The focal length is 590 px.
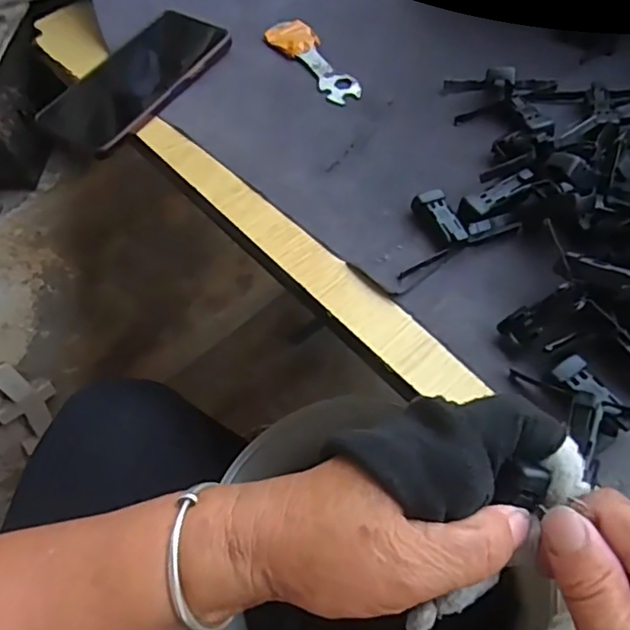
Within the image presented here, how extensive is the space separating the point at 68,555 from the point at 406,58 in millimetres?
434

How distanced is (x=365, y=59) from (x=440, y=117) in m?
0.096

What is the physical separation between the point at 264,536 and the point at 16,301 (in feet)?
1.723

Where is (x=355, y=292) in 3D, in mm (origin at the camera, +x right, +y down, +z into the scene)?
(25, -14, 363)

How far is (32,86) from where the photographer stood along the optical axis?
56.7cm

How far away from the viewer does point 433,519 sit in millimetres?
208

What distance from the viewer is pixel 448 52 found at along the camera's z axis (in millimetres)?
487

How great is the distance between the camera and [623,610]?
196 mm

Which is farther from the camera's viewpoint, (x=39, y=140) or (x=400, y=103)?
(x=39, y=140)

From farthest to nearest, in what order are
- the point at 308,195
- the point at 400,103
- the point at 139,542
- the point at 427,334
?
the point at 400,103 > the point at 308,195 > the point at 427,334 > the point at 139,542

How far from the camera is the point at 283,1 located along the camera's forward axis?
0.550 m

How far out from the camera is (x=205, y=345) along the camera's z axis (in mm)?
905

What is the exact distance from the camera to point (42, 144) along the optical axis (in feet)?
1.919

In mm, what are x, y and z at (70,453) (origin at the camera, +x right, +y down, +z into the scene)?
(-180, 102, 438)

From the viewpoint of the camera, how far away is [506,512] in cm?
21.9

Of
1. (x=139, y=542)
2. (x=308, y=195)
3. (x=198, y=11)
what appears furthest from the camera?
(x=198, y=11)

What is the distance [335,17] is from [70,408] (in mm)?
402

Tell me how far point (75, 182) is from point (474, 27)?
0.401 meters

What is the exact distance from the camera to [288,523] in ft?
0.696

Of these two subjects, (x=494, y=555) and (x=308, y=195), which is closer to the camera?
(x=494, y=555)

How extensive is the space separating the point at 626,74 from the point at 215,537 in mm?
451

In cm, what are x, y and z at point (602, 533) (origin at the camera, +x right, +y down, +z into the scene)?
(10.2, 7.8, 21.1)

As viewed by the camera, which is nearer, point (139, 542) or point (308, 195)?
point (139, 542)
